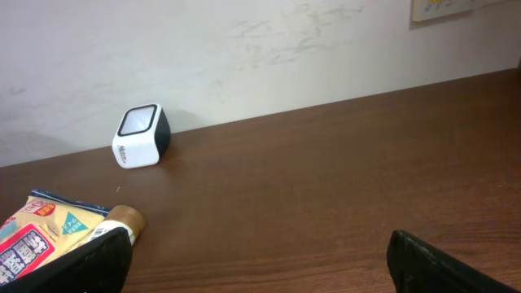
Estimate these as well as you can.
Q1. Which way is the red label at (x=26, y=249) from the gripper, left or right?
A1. From what I can see, left.

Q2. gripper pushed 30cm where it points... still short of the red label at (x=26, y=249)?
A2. No.

